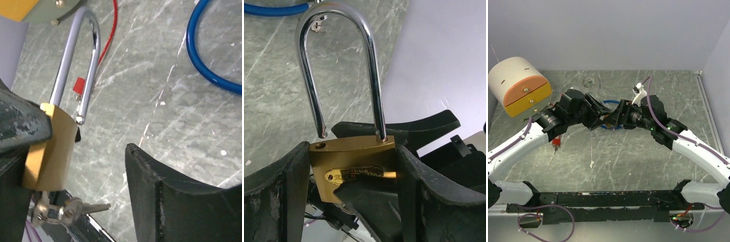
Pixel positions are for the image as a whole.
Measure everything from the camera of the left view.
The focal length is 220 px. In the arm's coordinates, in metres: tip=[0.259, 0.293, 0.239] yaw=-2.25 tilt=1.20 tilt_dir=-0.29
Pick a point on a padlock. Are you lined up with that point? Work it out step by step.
Padlock: at (51, 146)
Spot straight below the gripper: (82, 147)
Gap right in the image ≈ 0.012 m, ignoring height (the point only appears left of the landing spot because of the viewpoint)
Gap up in the image ≈ -0.001 m
Image right, in the arm's axes = (cos(yaw), sin(yaw)) = (cos(-2.25), sin(-2.25)) = (-0.628, -0.778)
Image up, in the arm's axes = (-sin(yaw), cos(yaw)) = (0.778, -0.628)
Move = gap right · image right + gap up · image up = 0.012 · (-0.628, -0.778) + (-0.001) · (0.778, -0.628) = (-0.008, -0.009) m
Target = tip + move = (0.259, 0.293) + (-0.008, -0.009) = (0.251, 0.284) m
Distance to move = √((-0.008)² + (-0.009)²) = 0.012 m
Lined up (within 0.02 m)? 0.012 < 0.02, so yes
